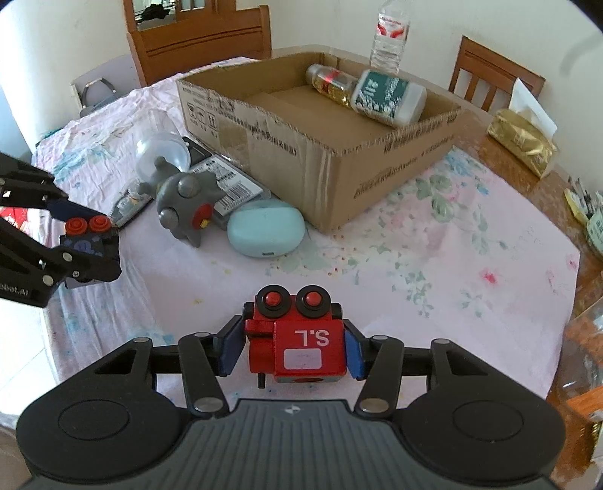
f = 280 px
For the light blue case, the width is 6 centimetres.
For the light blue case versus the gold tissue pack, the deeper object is the gold tissue pack.
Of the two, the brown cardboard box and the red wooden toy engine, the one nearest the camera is the red wooden toy engine.
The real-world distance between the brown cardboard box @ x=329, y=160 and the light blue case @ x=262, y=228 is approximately 7 centimetres.
